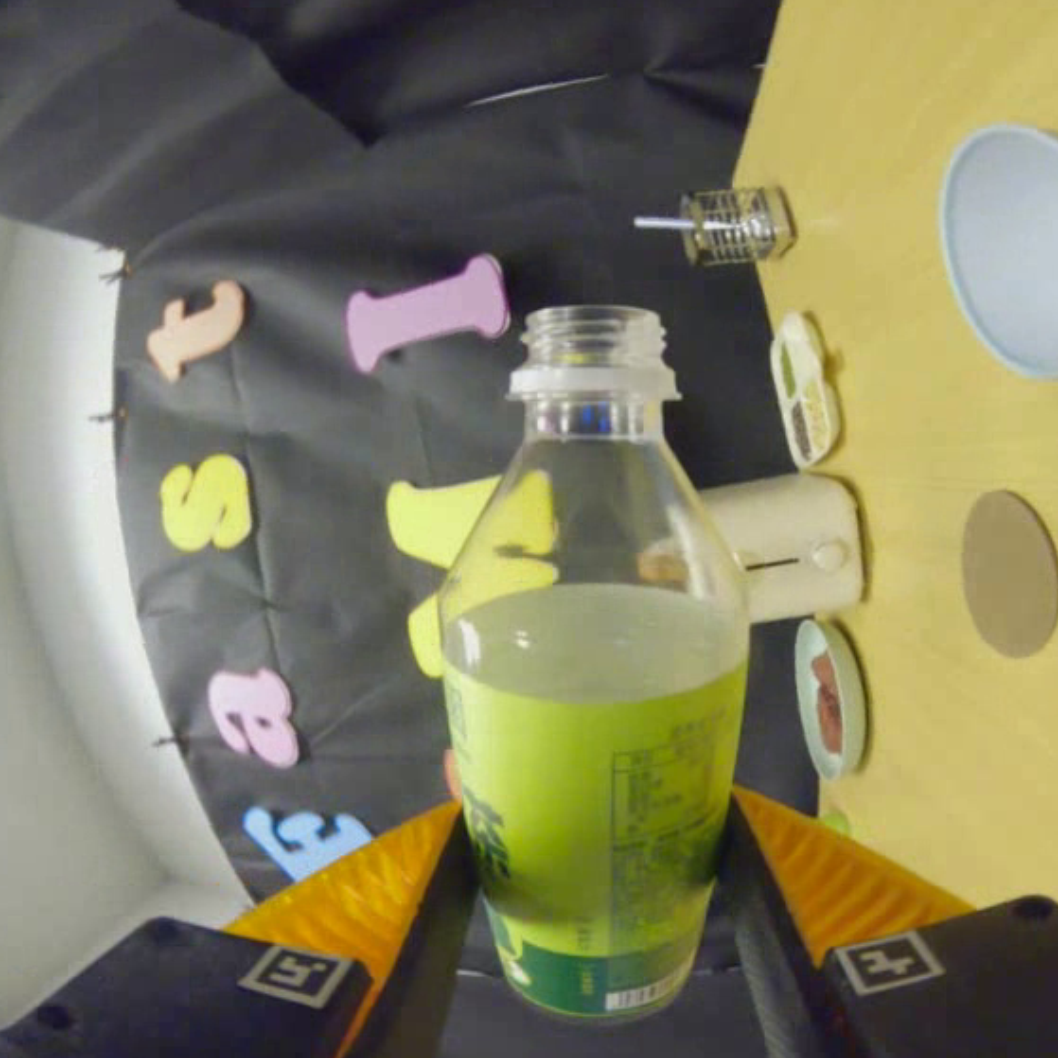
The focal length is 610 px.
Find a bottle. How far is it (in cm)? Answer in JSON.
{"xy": [595, 616], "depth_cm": 9.5}
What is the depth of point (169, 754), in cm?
112.6
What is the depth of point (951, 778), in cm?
42.0
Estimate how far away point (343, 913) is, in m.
0.082
